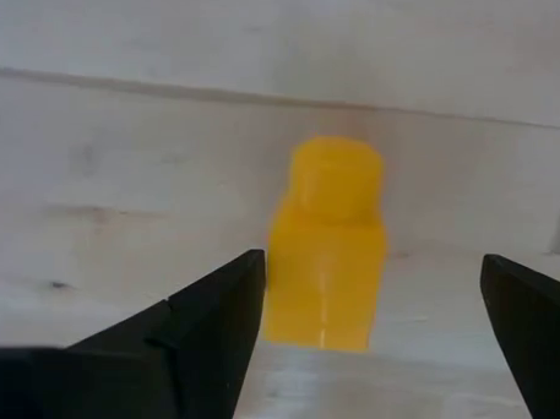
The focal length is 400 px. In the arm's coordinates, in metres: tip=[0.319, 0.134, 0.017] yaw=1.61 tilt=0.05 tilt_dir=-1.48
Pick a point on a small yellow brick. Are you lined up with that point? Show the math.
Small yellow brick: pixel (331, 240)
Spot straight below the gripper: (375, 264)
Gap right in the picture ~ -0.012 m
Gap up in the picture ~ 0.007 m
Picture right, in the arm's axes = (cos(yaw), sin(yaw)) = (cos(1.61), sin(1.61)) = (-0.039, 0.999)
Picture up, in the arm's axes = (-sin(yaw), cos(yaw)) = (-0.999, -0.039)
Move = gap right * picture right + gap up * picture up = -0.012 * (-0.039, 0.999) + 0.007 * (-0.999, -0.039) = (-0.007, -0.012) m
New position = tip + move = (0.319, 0.134) + (-0.007, -0.012) = (0.312, 0.122) m
Distance to move = sqrt((-0.007)**2 + (-0.012)**2) = 0.014 m
Lined up (within 0.02 m)? 0.014 < 0.02, so yes
